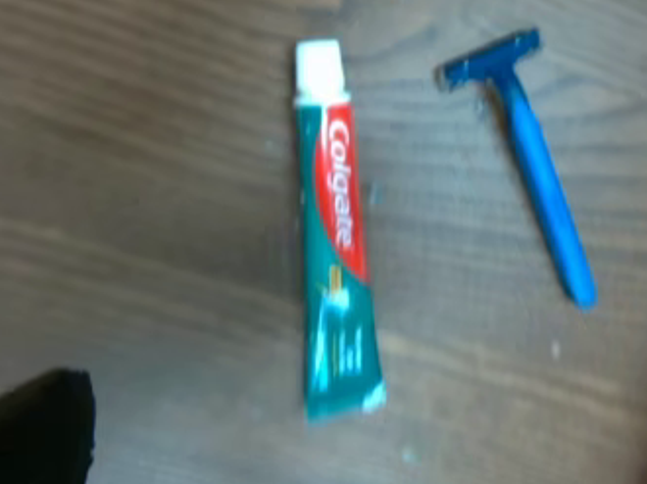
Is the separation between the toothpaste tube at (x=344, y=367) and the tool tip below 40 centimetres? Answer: yes
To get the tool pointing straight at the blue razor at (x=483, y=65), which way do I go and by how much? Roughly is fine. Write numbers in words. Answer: right by four centimetres, up by zero centimetres
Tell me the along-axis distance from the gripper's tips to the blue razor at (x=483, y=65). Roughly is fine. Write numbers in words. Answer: seventeen centimetres
